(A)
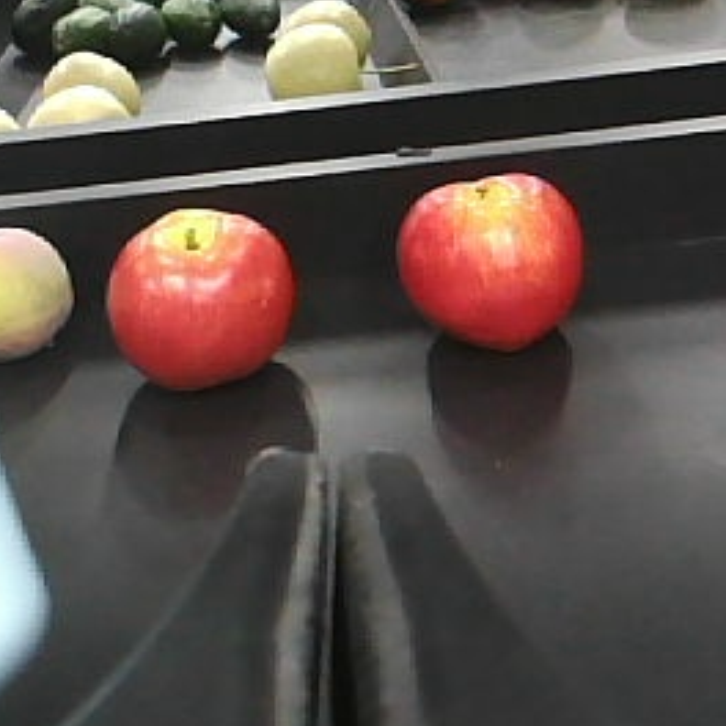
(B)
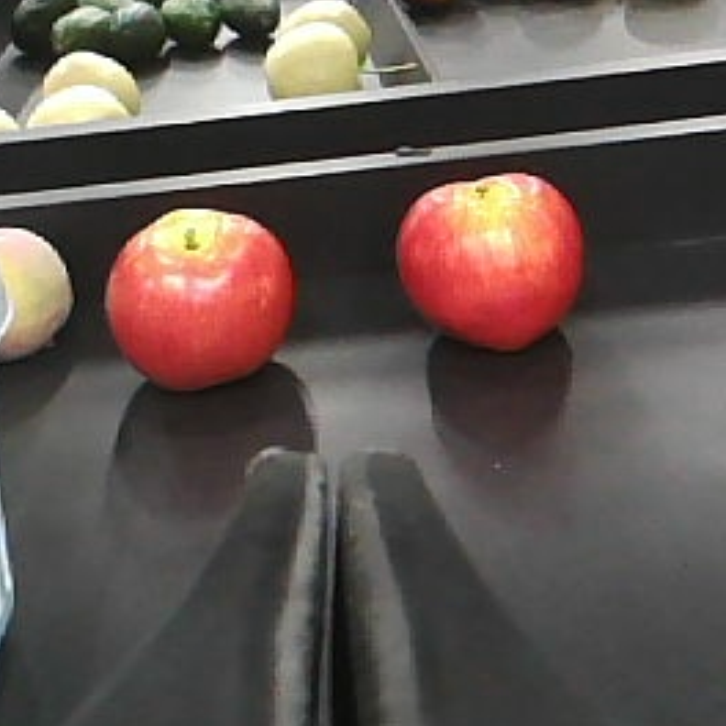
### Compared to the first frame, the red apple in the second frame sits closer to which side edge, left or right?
Right.

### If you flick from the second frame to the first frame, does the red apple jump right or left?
Left.

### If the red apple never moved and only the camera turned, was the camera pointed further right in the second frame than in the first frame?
No.

